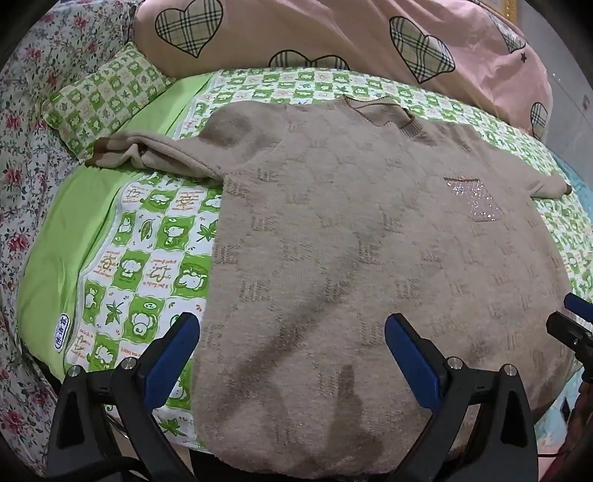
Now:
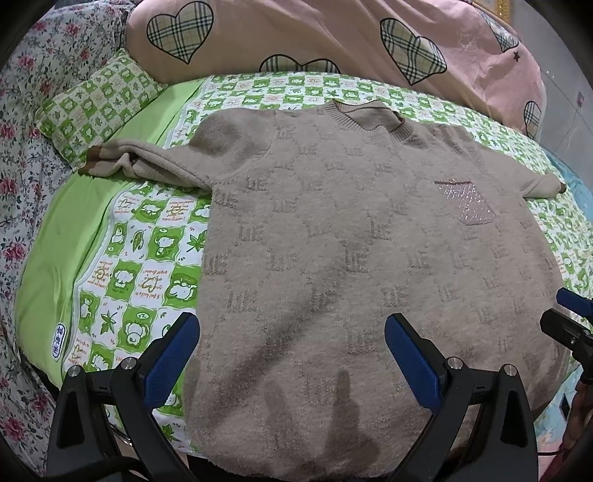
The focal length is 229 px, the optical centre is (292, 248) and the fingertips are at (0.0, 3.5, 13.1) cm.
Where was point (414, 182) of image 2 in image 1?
[424, 178]
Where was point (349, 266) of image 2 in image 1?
[362, 257]
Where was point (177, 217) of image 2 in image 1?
[187, 206]
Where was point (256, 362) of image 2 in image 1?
[269, 353]
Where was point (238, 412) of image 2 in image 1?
[248, 405]
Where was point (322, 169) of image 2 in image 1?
[333, 162]
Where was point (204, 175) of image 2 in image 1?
[215, 166]
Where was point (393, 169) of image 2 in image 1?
[403, 165]
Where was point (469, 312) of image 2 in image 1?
[479, 306]
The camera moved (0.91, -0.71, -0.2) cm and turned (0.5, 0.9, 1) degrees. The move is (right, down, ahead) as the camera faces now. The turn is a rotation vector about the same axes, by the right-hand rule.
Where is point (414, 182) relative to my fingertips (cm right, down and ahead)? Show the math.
Same point in image 1: (424, 178)
Lens distortion: too large to triangulate
Estimated depth ≈ 28.5 cm
Right of the camera ≈ 17.4 cm
Down from the camera ≈ -9.3 cm
Offset = (right, down, depth) − fingertips = (17.4, -9.3, 28.5) − (0.0, 3.5, 13.1) = (17.4, -12.8, 15.4) cm
Between the fingers? no
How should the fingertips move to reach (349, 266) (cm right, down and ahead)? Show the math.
Same point in image 1: (362, 257)
Lens distortion: small
Corrected for the turn = (362, 257) rotated by (-0.5, -0.9, -1) degrees = (358, 258)
Disparity in x = 358 − 349 = 9 px, too small to triangulate
Estimated depth ≈ 20.9 cm
Right of the camera = (x − centre x) × depth ÷ focal length = (349 − 292) × 20.9 ÷ 229 = 5.2 cm
Down from the camera = (y − centre y) × depth ÷ focal length = (266 − 248) × 20.9 ÷ 229 = 1.6 cm
Offset = (right, down, depth) − fingertips = (5.2, 1.6, 20.9) − (0.0, 3.5, 13.1) = (5.2, -1.9, 7.8) cm
Between the fingers? no
